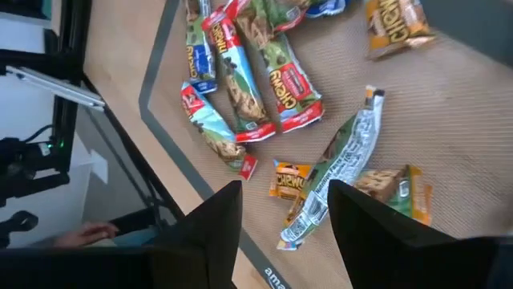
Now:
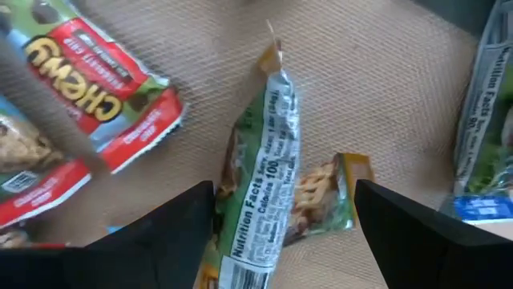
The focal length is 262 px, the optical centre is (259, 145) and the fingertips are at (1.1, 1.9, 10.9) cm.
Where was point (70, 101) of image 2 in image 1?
[277, 97]
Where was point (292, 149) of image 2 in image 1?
[360, 150]
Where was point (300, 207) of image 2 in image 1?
[368, 187]
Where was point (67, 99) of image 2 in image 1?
[277, 96]
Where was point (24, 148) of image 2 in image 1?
[257, 112]
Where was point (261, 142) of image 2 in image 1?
[347, 141]
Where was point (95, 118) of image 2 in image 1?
[284, 106]
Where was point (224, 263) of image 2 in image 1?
[310, 194]
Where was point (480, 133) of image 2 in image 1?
out of view
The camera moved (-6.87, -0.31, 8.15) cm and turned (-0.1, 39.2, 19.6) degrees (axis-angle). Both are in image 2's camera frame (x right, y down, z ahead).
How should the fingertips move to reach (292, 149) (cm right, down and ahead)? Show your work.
Match in image 1: (360, 150)
Lens distortion: small
With the camera's turn undone = (360, 150) rotated by (0.1, -39.2, -19.6) degrees = (173, 147)
Disparity in x = 173 - 292 = -119 px
Pixels from centre = 173 - 259 = -86 px
Depth = (focal length * move right - pixels from centre * move ahead) / disparity = (262 * (-6.87) - (-86) * 8.15) / (-119) = (-1799.94 - (-700.9)) / (-119) = -1099.04 / (-119) = 9.2 cm
Right of the camera = (x - centre x) * depth / focal length = (292 - 259) * 9.2 / 262 = 1.2 cm
Down from the camera = (y - centre y) * depth / focal length = (149 - 145) * 9.2 / 262 = 0.1 cm
From the fingertips = (right, down, depth) - fingertips = (1.2, 0.1, 9.2) - (1.1, 1.9, 10.9) = (0.1, -1.8, -1.7) cm
Between the fingers? no
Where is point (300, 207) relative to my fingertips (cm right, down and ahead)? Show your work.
Match in image 1: (368, 187)
Lens distortion: small
With the camera's turn undone = (368, 187) rotated by (0.1, -39.2, -19.6) degrees = (192, 178)
Disparity in x = 192 - 300 = -108 px
Pixels from centre = 192 - 259 = -67 px
Depth = (focal length * move right - pixels from centre * move ahead) / disparity = (262 * (-6.87) - (-67) * 8.15) / (-108) = (-1799.94 - (-546.05)) / (-108) = -1253.89 / (-108) = 11.6 cm
Right of the camera = (x - centre x) * depth / focal length = (300 - 259) * 11.6 / 262 = 1.8 cm
Down from the camera = (y - centre y) * depth / focal length = (207 - 145) * 11.6 / 262 = 2.7 cm
From the fingertips = (right, down, depth) - fingertips = (1.8, 2.7, 11.6) - (1.1, 1.9, 10.9) = (0.7, 0.8, 0.7) cm
Between the fingers? maybe
